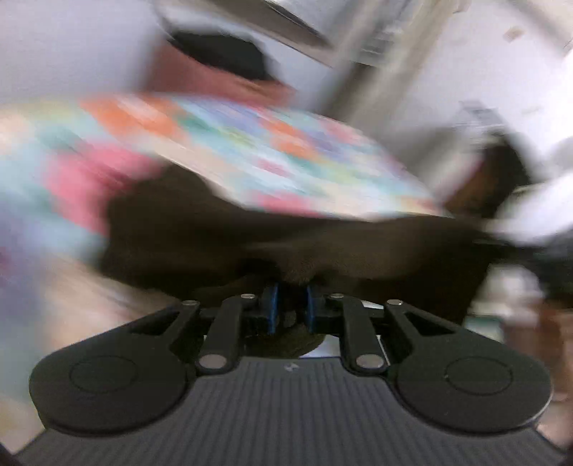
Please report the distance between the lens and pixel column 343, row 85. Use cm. 148.0
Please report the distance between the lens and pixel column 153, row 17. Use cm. 52.6
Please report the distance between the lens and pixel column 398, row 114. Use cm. 154.7
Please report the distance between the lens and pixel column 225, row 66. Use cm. 55.9
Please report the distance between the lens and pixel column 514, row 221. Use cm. 122.3
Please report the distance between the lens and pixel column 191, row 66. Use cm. 51.6
